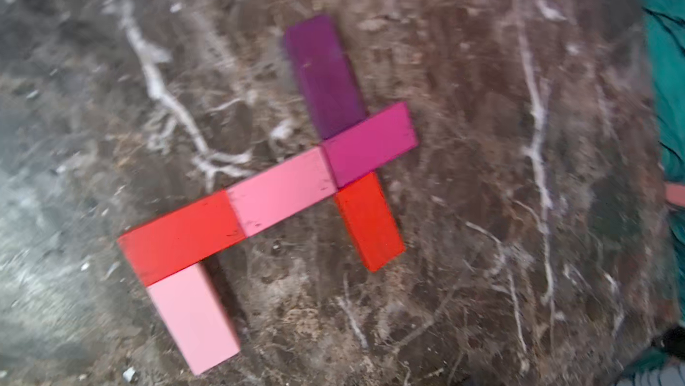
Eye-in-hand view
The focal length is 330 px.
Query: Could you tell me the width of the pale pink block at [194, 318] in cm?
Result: 3.2
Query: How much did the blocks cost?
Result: The photo doesn't show what the blocks cost, so I can't tell.
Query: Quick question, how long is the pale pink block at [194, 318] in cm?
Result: 5.9
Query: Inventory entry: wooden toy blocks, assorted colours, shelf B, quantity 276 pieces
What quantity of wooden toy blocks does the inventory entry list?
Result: 276 pieces
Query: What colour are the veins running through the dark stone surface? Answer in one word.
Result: White
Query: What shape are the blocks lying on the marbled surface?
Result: Rectangular
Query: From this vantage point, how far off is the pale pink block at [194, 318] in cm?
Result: 19.4
